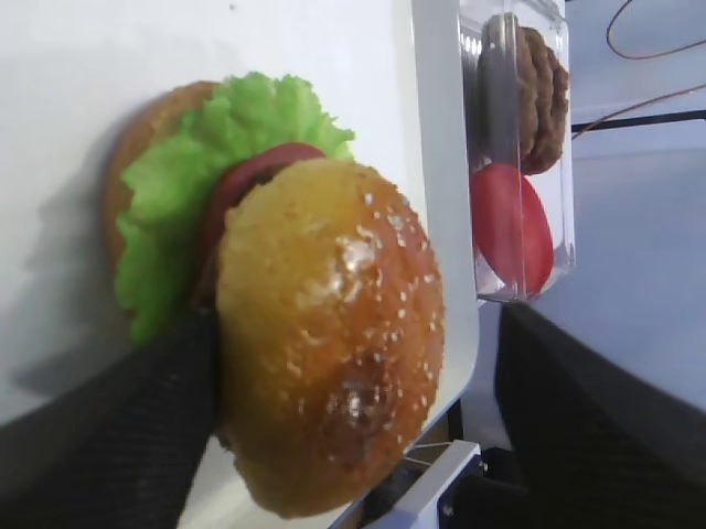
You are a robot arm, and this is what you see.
- i need the depth for the red slice @ (259, 170)
- 14.1 cm
- Is point (385, 266) further back in the scene than point (558, 189)?
- no
- Which is more close to camera, point (167, 25) or point (366, 252)?
- point (366, 252)
- Give the depth of point (114, 243) relative to the camera.
- 14.0 cm
- Please tell me the depth of point (282, 52) as seen from the camera.
- 20.8 cm
